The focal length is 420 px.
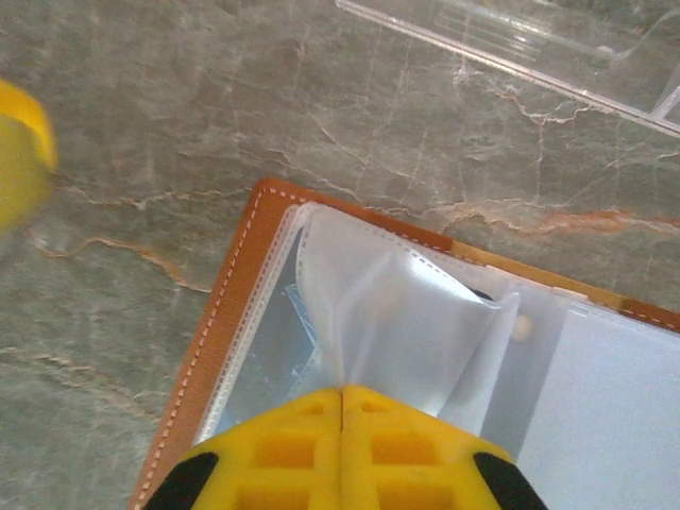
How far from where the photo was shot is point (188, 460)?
0.062 meters

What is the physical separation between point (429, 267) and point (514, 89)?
58mm

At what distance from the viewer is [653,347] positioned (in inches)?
3.77

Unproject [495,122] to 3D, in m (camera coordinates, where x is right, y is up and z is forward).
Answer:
(0.043, 0.036, 0.117)

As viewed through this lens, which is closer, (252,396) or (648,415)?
(648,415)

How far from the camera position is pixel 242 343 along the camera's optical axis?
118 millimetres

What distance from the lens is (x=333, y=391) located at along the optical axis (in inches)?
3.43

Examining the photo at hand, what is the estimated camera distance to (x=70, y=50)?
15.2 centimetres

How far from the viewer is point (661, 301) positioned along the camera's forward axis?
0.102 meters

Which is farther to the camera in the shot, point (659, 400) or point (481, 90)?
point (481, 90)

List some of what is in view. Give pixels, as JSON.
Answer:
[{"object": "clear sleeve page", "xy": [409, 320]}]

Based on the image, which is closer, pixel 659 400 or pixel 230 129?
pixel 659 400

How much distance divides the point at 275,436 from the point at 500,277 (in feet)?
0.221

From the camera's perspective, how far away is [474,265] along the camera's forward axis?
0.358 ft

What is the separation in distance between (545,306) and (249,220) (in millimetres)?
85

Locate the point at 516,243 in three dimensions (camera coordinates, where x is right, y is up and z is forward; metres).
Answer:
(0.046, 0.002, 0.111)

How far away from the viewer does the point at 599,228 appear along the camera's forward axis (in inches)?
4.23
